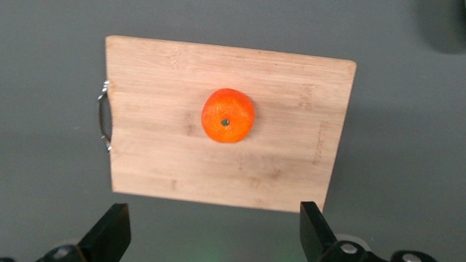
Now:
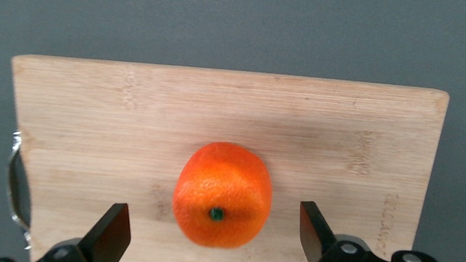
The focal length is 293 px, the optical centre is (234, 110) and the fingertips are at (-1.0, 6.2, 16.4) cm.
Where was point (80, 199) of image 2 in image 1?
[142, 122]
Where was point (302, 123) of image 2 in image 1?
[273, 78]
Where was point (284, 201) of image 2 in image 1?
[262, 124]
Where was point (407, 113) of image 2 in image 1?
[332, 74]
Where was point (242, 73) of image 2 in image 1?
[240, 49]
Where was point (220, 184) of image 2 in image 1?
[227, 107]
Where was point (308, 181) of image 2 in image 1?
[276, 113]
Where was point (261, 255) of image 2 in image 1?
[248, 157]
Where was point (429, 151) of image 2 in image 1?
[345, 96]
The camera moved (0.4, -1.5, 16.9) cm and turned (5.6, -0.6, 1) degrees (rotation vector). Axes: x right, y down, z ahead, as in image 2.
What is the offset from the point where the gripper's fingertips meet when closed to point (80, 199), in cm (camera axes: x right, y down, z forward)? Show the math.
Match in image 1: (142, 122)
Lens distortion: small
Without the rotation = (142, 122) rotated by (-5.6, 0.6, -1) degrees = (145, 152)
Shift in x = 145 - 80 = 65 px
Pixels from centre = 145 - 234 = -89 px
Depth = (focal length * move right - pixels from centre * move ahead) / shift = (293 * 0.4 - (-89) * 16.9) / 65 = (117.2 - (-1504.1)) / 65 = 1621.3 / 65 = 24.9 cm
Right of the camera = (x - centre x) * depth / focal length = (80 - 234) * 24.9 / 293 = -13.1 cm
Down from the camera = (y - centre y) * depth / focal length = (199 - 110) * 24.9 / 293 = 7.6 cm
From the fingertips = (right, down, depth) - fingertips = (-13.1, 7.6, 24.9) - (-1.0, 6.2, 16.4) = (-12.1, 1.4, 8.5) cm
Between the fingers? no
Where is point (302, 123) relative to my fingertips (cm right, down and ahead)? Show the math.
Match in image 1: (273, 78)
Lens distortion: small
Without the rotation = (273, 78) rotated by (-5.6, 0.6, -1) degrees = (276, 106)
Shift in x = 276 - 302 = -26 px
Pixels from centre = 276 - 234 = 42 px
Depth = (focal length * move right - pixels from centre * move ahead) / shift = (293 * 0.4 - 42 * 16.9) / (-26) = (117.2 - 709.8) / (-26) = -592.6 / (-26) = 22.8 cm
Right of the camera = (x - centre x) * depth / focal length = (302 - 234) * 22.8 / 293 = 5.3 cm
Down from the camera = (y - centre y) * depth / focal length = (123 - 110) * 22.8 / 293 = 1.0 cm
From the fingertips = (right, down, depth) - fingertips = (5.3, 1.0, 22.8) - (-1.0, 6.2, 16.4) = (6.3, -5.2, 6.4) cm
Between the fingers? no
